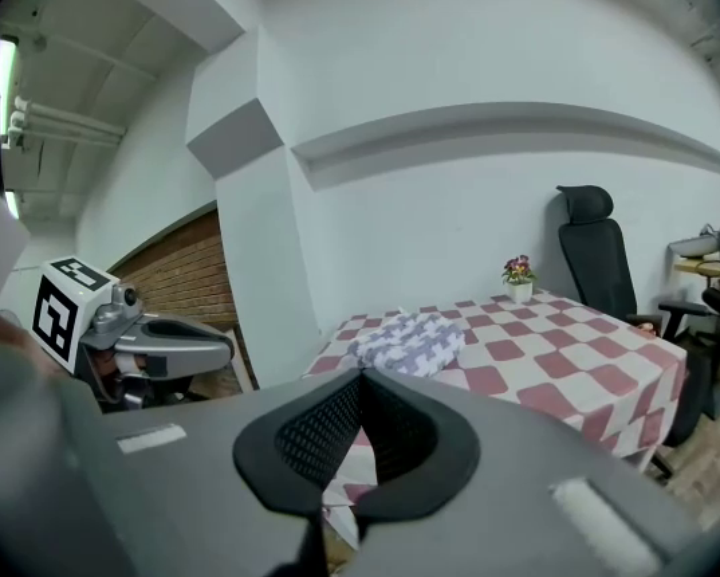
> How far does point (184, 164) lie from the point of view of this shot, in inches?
34.2 inches.
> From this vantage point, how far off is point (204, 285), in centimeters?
116.9 centimeters.
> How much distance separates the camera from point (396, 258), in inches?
32.5 inches.
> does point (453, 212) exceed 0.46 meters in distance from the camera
Yes.
